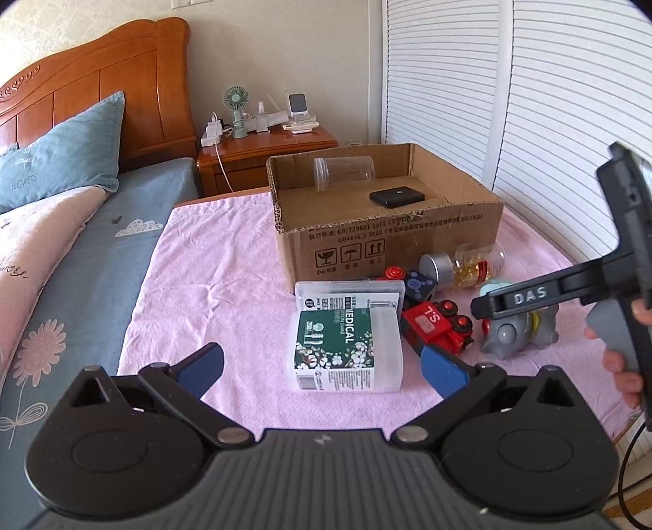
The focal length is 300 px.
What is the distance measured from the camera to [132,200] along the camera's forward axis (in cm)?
73.2

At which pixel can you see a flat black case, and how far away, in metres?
(397,199), 0.403 metres

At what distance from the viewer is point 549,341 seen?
203 mm

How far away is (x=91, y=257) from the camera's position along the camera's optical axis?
0.529 metres

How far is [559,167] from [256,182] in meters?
0.885

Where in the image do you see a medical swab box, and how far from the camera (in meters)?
(346, 347), 0.207 meters

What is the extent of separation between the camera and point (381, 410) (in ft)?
0.684

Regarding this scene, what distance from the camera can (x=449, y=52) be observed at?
68.9 centimetres

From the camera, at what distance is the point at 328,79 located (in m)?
1.152

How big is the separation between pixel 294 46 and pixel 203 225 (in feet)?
3.523

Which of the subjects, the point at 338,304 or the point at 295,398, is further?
the point at 338,304

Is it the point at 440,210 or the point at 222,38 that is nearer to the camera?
the point at 440,210

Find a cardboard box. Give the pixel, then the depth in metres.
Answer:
(387, 245), 0.289 metres

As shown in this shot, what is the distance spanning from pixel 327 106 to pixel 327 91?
0.240ft

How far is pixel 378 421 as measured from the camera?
7.94 inches

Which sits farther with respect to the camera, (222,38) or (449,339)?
(222,38)

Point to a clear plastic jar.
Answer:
(344, 173)

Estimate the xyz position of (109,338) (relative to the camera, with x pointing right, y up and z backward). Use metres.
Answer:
(-0.316, -0.095, -0.365)

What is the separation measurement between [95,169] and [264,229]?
0.761m

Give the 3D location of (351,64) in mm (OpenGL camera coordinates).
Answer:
(134, 940, -1123)

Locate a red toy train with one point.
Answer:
[436, 326]

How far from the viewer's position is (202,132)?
1099 mm
